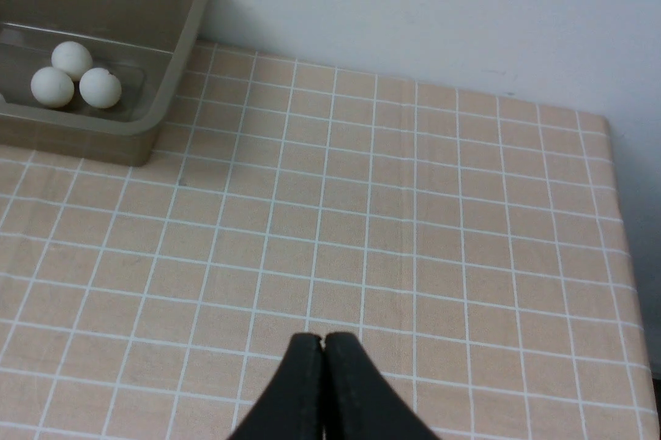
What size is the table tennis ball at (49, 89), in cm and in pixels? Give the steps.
Actual size ≈ 3.8 cm
Edges: (38, 101), (65, 74)
Size in pixels = √((65 - 38)² + (101 - 74)²) = 38 px
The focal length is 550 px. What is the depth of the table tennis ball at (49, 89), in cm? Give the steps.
Distance = focal length · actual size / size in pixels = 550 · 3.8 / 38 = 55.0 cm
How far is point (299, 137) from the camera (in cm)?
59.2
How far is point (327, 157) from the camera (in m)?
0.582
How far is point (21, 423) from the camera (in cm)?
42.0
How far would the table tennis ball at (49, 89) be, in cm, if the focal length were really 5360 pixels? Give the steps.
Distance = focal length · actual size / size in pixels = 5360 · 3.8 / 38 = 536.0 cm
